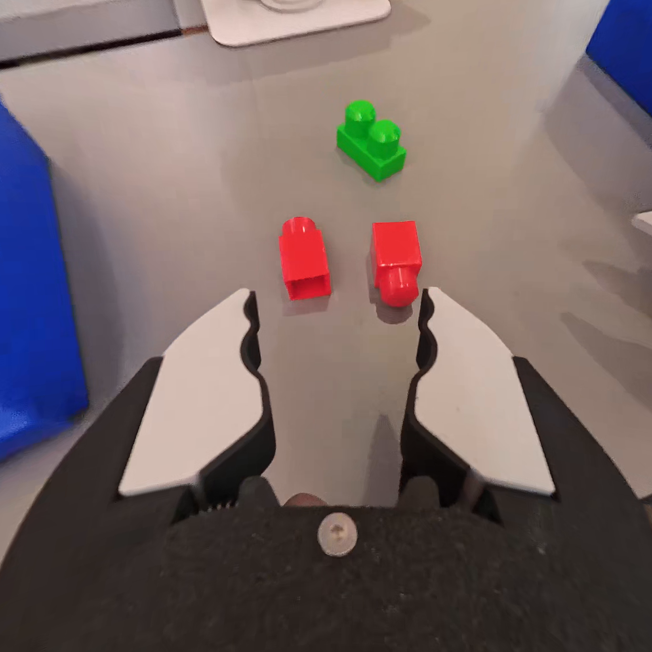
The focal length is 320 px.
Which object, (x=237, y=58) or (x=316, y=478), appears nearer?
(x=316, y=478)

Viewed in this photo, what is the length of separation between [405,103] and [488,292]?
227mm

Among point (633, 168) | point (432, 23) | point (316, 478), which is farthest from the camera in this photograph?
point (432, 23)

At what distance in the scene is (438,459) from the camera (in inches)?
2.63

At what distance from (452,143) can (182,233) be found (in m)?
0.265

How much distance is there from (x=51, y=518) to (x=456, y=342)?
9.6 cm

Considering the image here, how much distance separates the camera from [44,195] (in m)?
0.277

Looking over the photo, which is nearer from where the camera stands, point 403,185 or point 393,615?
point 393,615

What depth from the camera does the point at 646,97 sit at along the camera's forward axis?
292 millimetres

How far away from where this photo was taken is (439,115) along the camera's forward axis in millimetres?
311

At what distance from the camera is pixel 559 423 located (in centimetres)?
6.9

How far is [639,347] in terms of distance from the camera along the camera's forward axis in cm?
21.6

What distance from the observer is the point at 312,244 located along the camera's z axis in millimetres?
226

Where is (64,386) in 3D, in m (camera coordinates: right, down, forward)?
(-0.158, 0.036, 0.205)

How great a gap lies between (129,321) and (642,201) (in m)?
0.437

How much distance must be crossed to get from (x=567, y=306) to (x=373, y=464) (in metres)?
0.185

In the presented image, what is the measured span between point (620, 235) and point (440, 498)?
30.6 centimetres

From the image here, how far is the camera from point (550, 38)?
1.144ft

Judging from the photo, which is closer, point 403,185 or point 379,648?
point 379,648

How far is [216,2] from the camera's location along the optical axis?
39.9 cm

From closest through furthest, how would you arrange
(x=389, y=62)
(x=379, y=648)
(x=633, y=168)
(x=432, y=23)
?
(x=379, y=648) → (x=633, y=168) → (x=389, y=62) → (x=432, y=23)

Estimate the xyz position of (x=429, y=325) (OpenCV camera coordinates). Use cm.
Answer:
(3.3, -0.1, 10.0)

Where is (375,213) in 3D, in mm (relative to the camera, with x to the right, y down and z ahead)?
(44, -98, 271)
